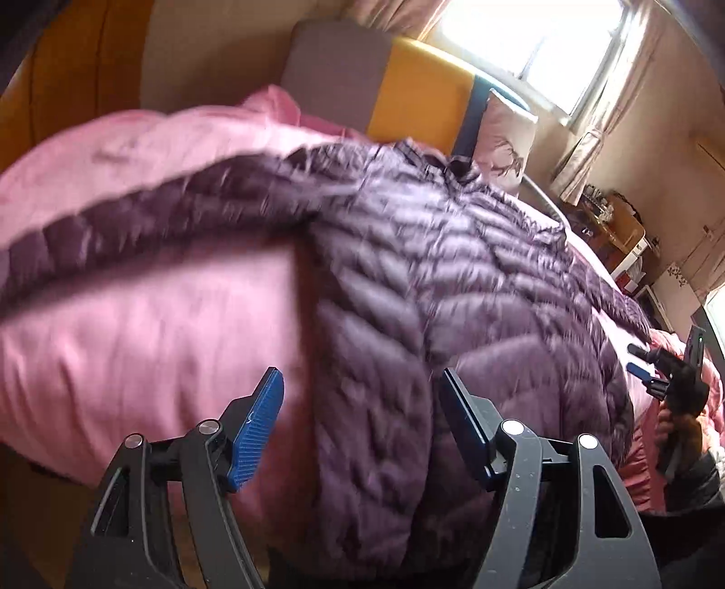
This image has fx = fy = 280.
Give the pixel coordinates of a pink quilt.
column 136, row 326
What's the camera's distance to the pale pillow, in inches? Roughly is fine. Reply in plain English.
Looking through the camera, the pale pillow is about 35 inches away.
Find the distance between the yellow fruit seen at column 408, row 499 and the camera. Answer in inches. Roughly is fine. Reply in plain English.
I'd need a view that shows the yellow fruit, and this one doesn't.
